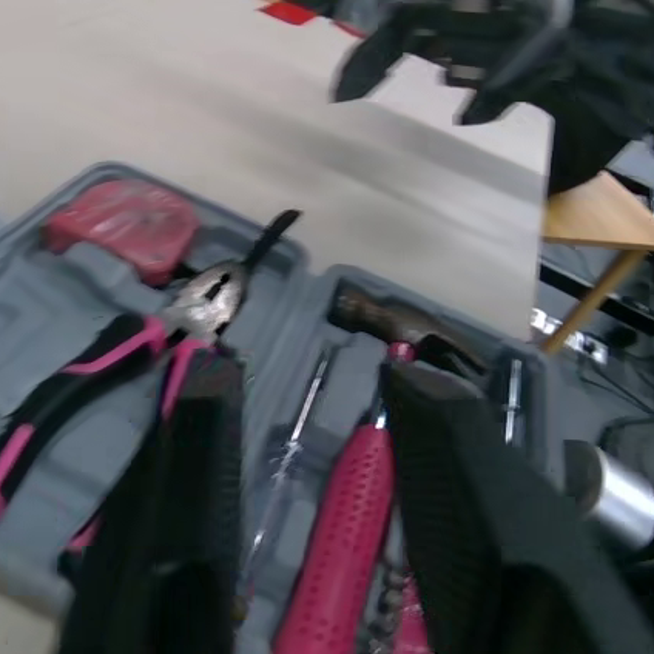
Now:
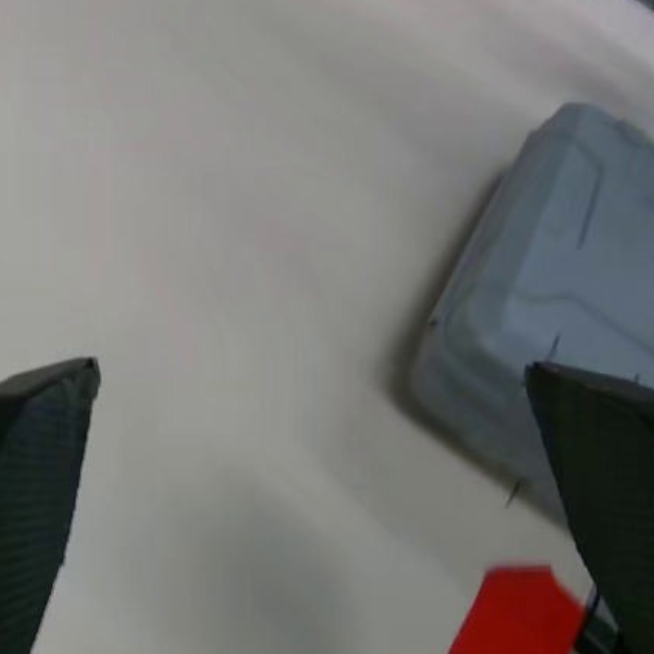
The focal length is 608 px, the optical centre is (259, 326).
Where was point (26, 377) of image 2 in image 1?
on the gripper
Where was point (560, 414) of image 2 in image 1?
on the gripper
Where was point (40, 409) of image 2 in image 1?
on the gripper
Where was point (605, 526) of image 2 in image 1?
on the gripper
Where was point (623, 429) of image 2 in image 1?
on the gripper
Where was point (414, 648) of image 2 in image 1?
out of view
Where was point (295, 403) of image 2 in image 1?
out of view
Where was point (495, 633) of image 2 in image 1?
out of view
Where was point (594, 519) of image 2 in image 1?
on the gripper
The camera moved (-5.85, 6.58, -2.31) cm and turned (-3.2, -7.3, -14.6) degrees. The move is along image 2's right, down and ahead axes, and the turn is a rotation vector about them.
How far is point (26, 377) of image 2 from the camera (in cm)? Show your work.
Same point in image 1: it moves with the camera, so can't triangulate
Depth by eye ≈ 8.6 cm
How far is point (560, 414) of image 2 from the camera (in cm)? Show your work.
Same point in image 1: it moves with the camera, so can't triangulate
Depth by eye ≈ 9.1 cm
